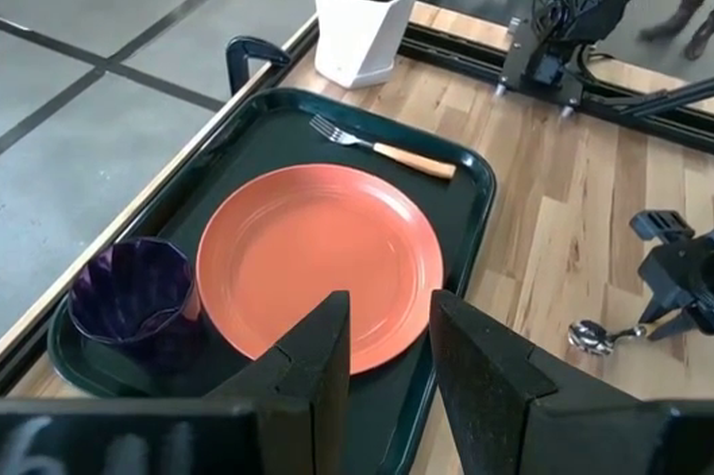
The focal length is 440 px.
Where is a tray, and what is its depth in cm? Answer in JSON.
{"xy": [266, 139], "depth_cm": 58.9}
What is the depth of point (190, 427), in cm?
3.6
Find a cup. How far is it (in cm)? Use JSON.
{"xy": [134, 308], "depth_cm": 39.5}
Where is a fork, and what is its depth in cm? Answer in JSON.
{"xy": [437, 169], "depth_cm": 56.8}
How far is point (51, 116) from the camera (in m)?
1.770
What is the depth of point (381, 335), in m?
0.430
